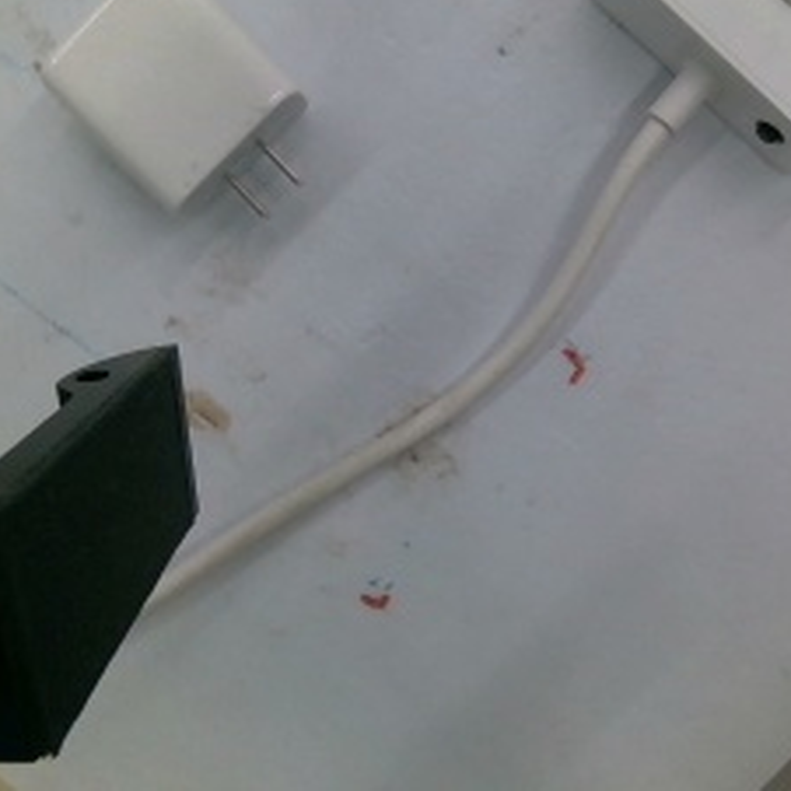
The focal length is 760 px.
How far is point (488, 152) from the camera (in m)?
0.221
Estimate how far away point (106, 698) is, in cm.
24.5
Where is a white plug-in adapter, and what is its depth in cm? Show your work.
Pixel: (159, 71)
Opposite edges: (123, 166), (251, 41)
Size in the image = √((251 - 123)² + (166 - 41)²) = 179 px
Physical size ≈ 4.5 cm
Distance = focal length × physical size / size in the image = 760 × 4.5 / 179 = 19.1 cm
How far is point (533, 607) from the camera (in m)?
0.244
